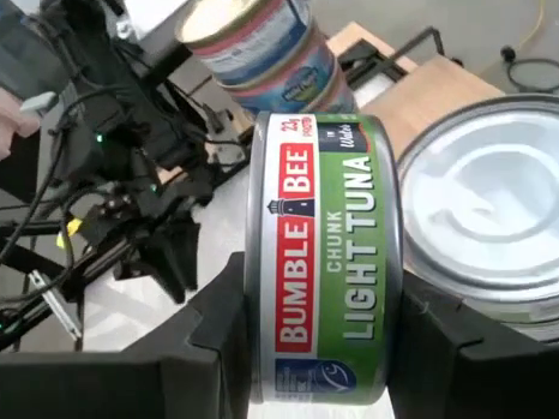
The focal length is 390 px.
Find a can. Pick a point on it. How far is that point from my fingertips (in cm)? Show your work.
Where the fingertips would meet: pixel (313, 272), depth: about 10.9 cm
Can: pixel (324, 258), depth: about 8.1 cm
Ahead = object depth - fingertip depth = 8.1 - 10.9 = -2.8 cm
Right of the fingertips: about 0.0 cm
Down from the fingertips: about -0.7 cm
Straight-line distance = sqrt(ahead^2 + right^2 + down^2) = sqrt((-2.8)^2 + 0.0^2 + (-0.7)^2) = 2.9 cm
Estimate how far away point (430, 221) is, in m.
0.155
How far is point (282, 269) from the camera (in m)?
0.082
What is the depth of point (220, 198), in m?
0.741
